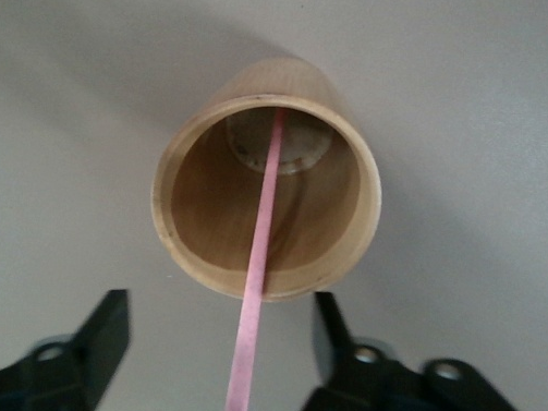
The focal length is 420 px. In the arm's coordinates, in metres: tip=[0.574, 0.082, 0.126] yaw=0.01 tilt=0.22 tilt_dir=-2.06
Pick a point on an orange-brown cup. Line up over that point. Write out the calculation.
Orange-brown cup: at (320, 209)
Spot straight below the gripper: (254, 186)
Gap right in the picture ≈ 0.039 m
Gap up in the picture ≈ 0.020 m, ignoring height (the point only appears below the landing spot because of the viewpoint)
Picture right, in the arm's axes = (cos(yaw), sin(yaw)) = (cos(0.01), sin(0.01)) = (1.000, 0.010)
Picture up, in the arm's axes = (-sin(yaw), cos(yaw)) = (-0.010, 1.000)
Move = gap right × picture right + gap up × picture up = 0.039 × (1.000, 0.010) + 0.020 × (-0.010, 1.000) = (0.039, 0.020) m
Goal = tip + move = (0.574, 0.082) + (0.039, 0.020) = (0.613, 0.102) m
Distance to move = √(0.039² + 0.020²) = 0.044 m
Lined up before the move (within 0.02 m)? 0.044 ≥ 0.02, so no
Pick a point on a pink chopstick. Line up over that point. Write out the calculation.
Pink chopstick: at (260, 241)
Spot straight below the gripper: (254, 186)
Gap right in the picture ≈ 0.013 m
Gap up in the picture ≈ 0.023 m, ignoring height (the point only appears below the landing spot because of the viewpoint)
Picture right, in the arm's axes = (cos(yaw), sin(yaw)) = (cos(0.01), sin(0.01)) = (1.000, 0.010)
Picture up, in the arm's axes = (-sin(yaw), cos(yaw)) = (-0.010, 1.000)
Move = gap right × picture right + gap up × picture up = 0.013 × (1.000, 0.010) + 0.023 × (-0.010, 1.000) = (0.013, 0.023) m
Goal = tip + move = (0.574, 0.082) + (0.013, 0.023) = (0.587, 0.105) m
Distance to move = √(0.013² + 0.023²) = 0.026 m
Lined up before the move (within 0.02 m)? 0.026 ≥ 0.02, so no
